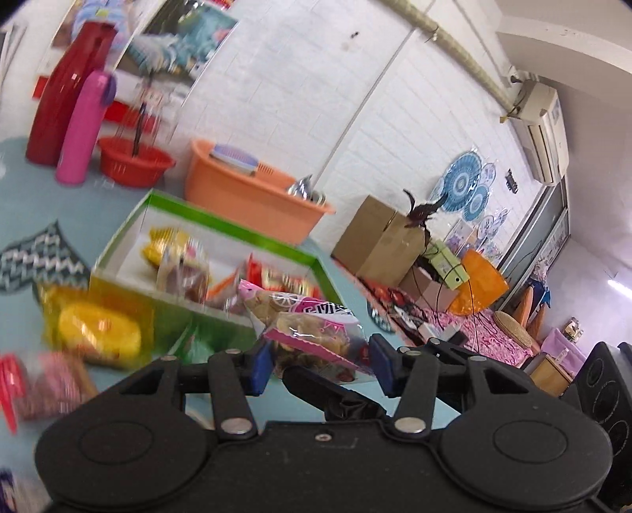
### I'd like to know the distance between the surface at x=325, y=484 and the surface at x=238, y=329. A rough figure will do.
around 203mm

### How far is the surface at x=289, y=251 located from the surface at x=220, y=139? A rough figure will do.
around 402mm

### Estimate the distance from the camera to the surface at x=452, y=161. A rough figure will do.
around 1079mm

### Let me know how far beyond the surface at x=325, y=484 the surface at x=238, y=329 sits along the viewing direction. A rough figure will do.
around 189mm

